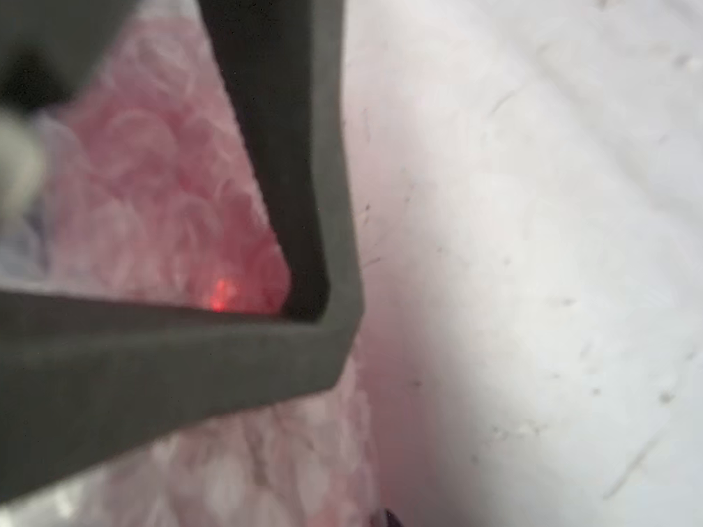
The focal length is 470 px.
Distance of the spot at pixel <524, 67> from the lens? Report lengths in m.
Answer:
The photo places the spot at pixel <524, 67> at a depth of 0.084 m.
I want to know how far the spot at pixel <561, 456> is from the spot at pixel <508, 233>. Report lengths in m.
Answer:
Straight-line distance, the spot at pixel <561, 456> to the spot at pixel <508, 233>: 0.036 m.
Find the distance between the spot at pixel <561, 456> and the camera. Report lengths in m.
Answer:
The camera is separated from the spot at pixel <561, 456> by 0.089 m.
